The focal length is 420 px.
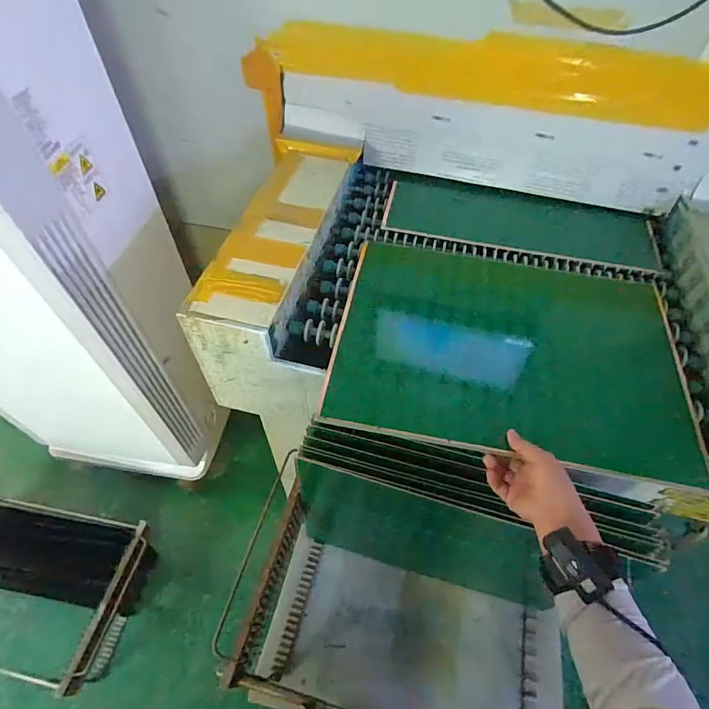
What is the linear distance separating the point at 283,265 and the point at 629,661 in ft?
2.20

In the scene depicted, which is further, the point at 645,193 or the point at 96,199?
the point at 645,193

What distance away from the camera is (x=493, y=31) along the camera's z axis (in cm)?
83.6

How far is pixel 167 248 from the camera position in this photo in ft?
3.70

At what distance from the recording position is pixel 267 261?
71.9 centimetres

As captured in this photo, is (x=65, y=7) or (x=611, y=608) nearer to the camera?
(x=611, y=608)

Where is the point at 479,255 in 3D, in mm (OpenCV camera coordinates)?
(260, -204, 879)

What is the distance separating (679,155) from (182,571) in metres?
1.84

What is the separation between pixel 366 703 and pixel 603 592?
2.072ft

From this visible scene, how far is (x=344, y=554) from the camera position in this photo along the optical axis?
95.1 centimetres

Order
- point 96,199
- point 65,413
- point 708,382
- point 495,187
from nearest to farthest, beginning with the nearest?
point 708,382 < point 96,199 < point 495,187 < point 65,413

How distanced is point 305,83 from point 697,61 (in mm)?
759

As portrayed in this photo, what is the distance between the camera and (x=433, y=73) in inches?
35.75

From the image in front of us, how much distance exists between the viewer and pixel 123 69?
968 mm

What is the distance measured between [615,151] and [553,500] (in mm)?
795

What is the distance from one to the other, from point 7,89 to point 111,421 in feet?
4.36

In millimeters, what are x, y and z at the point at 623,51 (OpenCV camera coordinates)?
(501, -563, 804)

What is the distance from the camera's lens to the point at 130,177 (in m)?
0.92

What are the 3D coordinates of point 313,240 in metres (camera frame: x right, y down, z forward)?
(-0.076, -0.208, 0.782)

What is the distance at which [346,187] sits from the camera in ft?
3.37

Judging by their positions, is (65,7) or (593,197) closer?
(65,7)

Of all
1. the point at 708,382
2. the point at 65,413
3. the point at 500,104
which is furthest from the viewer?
the point at 65,413

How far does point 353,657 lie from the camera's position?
2.753 feet
